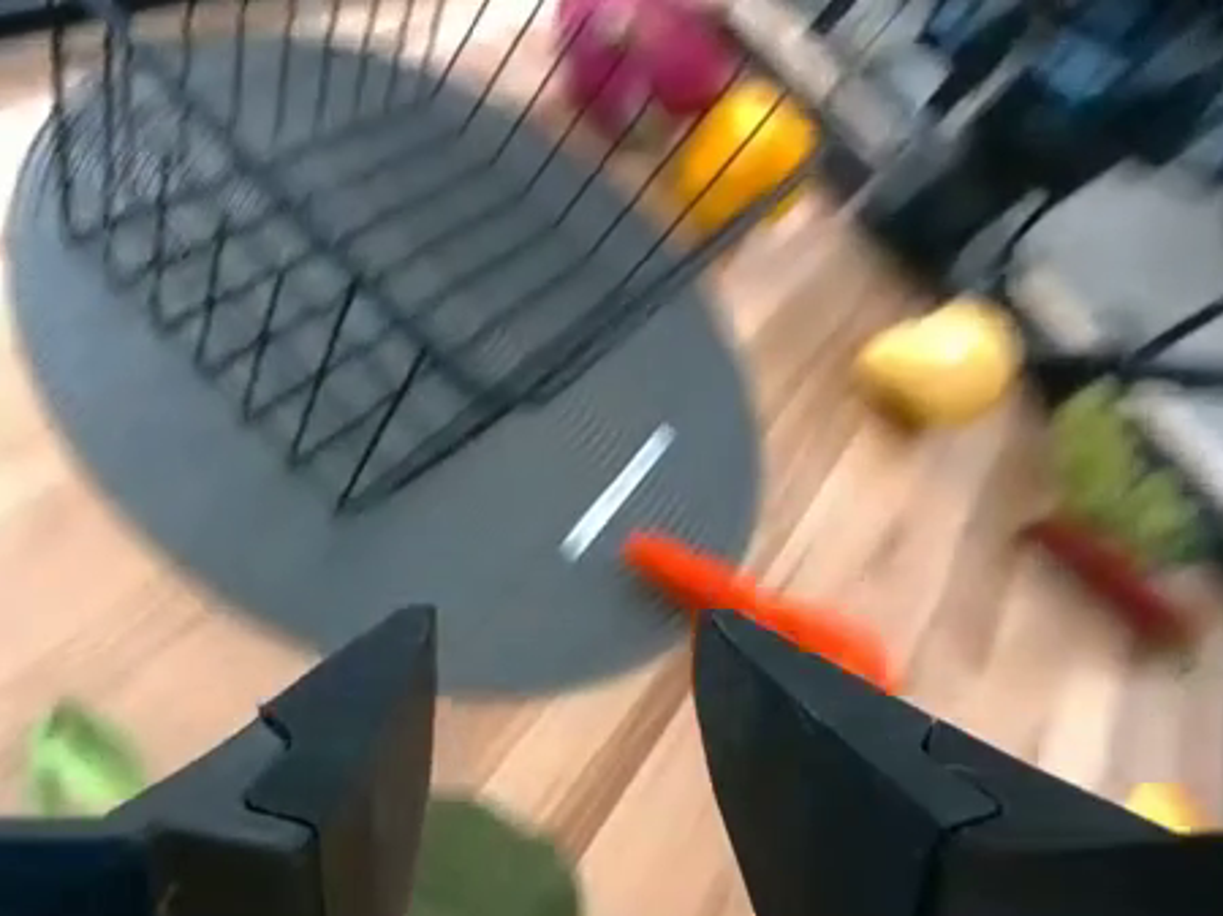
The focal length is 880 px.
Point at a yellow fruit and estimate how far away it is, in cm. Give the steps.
Pixel: (732, 172)
Edges: (700, 120), (771, 191)
Size in pixels = √((771 − 700)² + (191 − 120)²) = 100 px
True size ≈ 6.5 cm
Depth = focal length × true size / size in pixels = 880 × 6.5 / 100 = 57.2 cm
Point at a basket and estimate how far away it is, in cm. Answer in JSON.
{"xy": [376, 229], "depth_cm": 42.6}
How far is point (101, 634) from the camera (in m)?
0.285
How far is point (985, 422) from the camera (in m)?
0.614
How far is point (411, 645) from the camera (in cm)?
9.2
